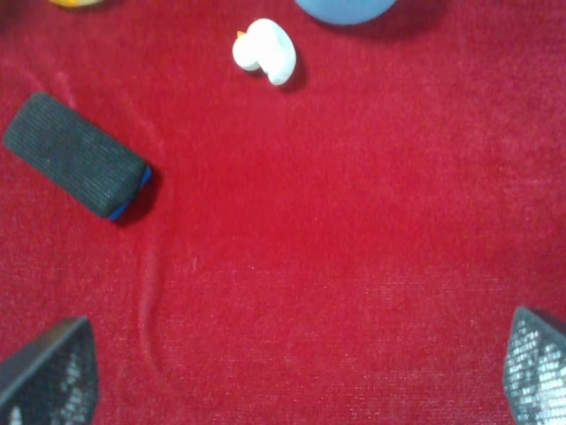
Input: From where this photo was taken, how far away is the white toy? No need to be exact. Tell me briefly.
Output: Approximately 43 centimetres.
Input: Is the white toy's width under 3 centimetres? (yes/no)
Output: No.
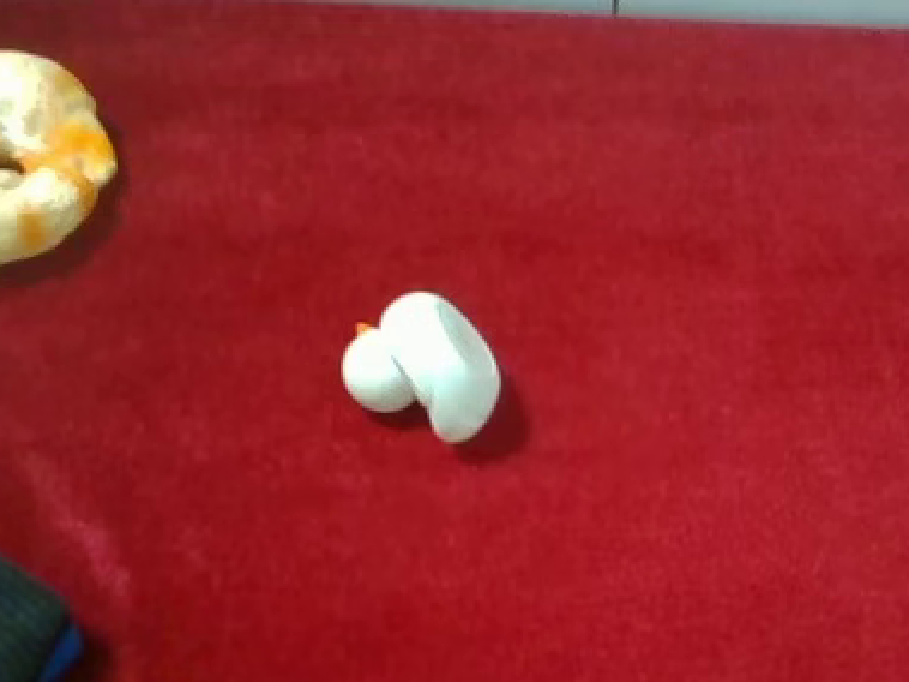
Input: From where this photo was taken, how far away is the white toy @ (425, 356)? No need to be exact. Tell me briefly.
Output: Approximately 47 centimetres.
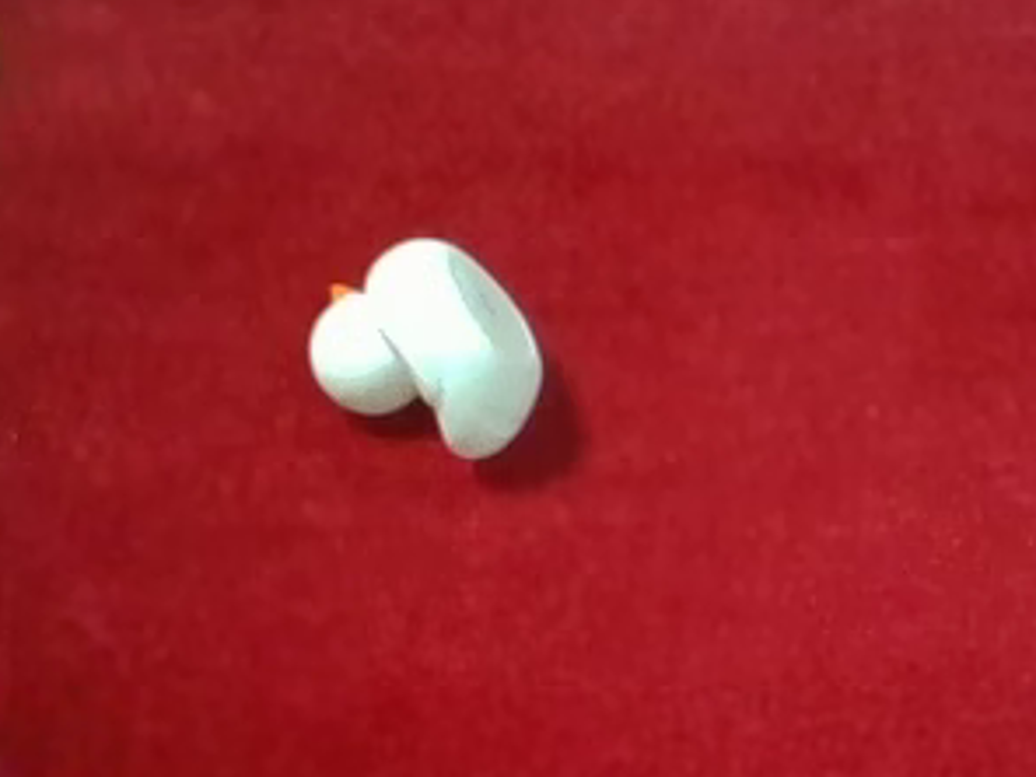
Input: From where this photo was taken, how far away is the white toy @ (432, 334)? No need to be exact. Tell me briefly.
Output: Approximately 47 centimetres.
